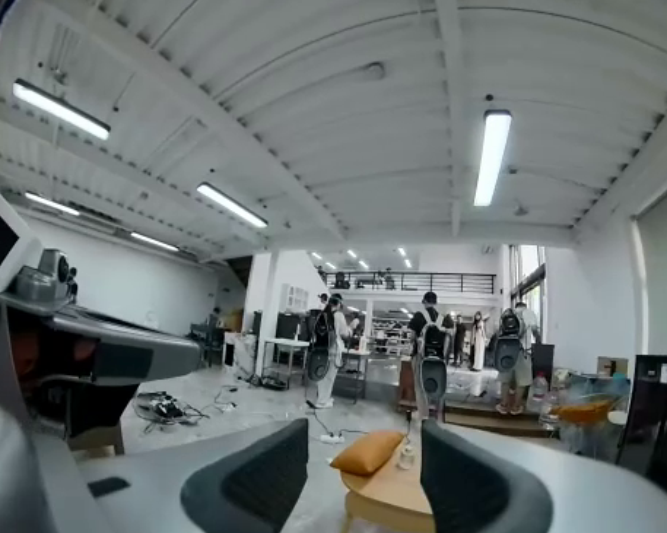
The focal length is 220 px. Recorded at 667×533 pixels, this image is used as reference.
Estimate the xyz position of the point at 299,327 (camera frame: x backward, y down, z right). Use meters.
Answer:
(-3.800, 1.065, -0.610)

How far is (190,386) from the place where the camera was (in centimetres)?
256.7

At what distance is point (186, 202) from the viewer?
327.4 centimetres

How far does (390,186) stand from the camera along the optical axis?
255.6cm

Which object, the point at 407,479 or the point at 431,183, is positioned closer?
the point at 407,479

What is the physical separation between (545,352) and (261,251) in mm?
5327

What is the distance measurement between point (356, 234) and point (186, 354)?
3631 mm

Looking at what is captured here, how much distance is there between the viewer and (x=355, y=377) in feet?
9.770

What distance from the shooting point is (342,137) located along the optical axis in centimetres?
199.2

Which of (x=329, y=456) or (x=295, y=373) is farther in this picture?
(x=295, y=373)

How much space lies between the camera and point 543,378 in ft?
5.579

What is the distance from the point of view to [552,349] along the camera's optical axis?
208.2 centimetres

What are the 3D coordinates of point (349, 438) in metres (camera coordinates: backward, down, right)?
(-1.629, 1.561, 0.105)

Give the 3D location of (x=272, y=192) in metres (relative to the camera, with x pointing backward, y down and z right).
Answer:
(-2.998, -1.011, -0.828)

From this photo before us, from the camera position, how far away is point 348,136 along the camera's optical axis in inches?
77.39

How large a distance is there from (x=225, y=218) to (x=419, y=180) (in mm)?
3193

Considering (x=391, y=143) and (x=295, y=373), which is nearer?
(x=391, y=143)

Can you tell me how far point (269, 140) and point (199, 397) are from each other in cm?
295.0

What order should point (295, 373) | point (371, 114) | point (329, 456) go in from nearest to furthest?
1. point (329, 456)
2. point (371, 114)
3. point (295, 373)

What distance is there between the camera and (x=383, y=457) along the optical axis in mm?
656

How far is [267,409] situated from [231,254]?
372.3cm

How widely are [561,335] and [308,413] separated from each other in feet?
12.914

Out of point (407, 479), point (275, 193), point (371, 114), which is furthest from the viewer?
point (275, 193)
